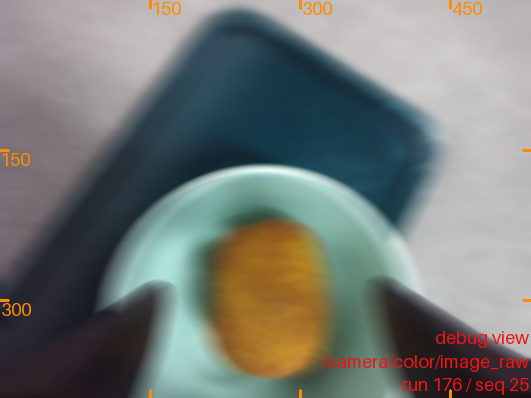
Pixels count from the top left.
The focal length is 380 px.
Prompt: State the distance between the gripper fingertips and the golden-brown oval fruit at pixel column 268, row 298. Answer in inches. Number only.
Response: 1.5

